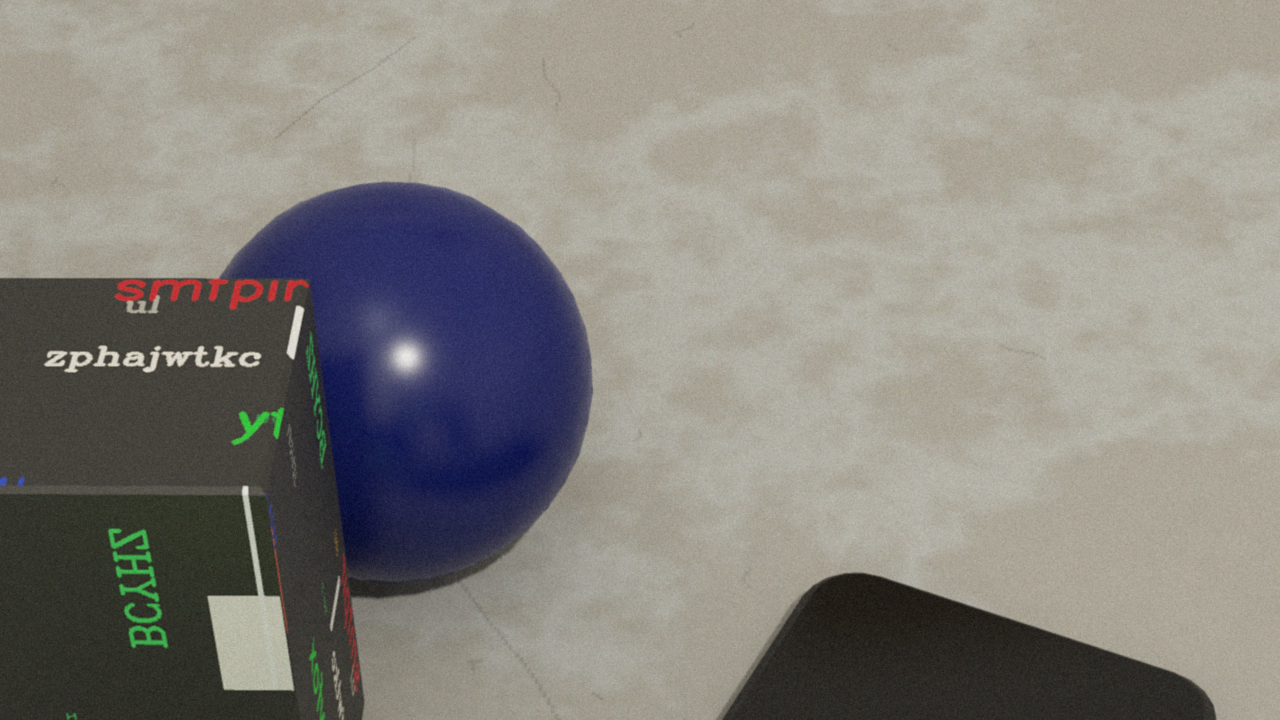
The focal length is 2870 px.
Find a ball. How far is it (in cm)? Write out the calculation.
Location: (434, 370)
Opposite edges: (353, 186), (507, 544)
Size in pixels = √((507 − 353)² + (544 − 186)²) = 390 px
Real size ≈ 6.3 cm
Depth = focal length × real size / size in pixels = 2870 × 6.3 / 390 = 46.4 cm
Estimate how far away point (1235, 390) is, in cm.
52.1
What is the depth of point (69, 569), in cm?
38.6
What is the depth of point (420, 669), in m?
0.47
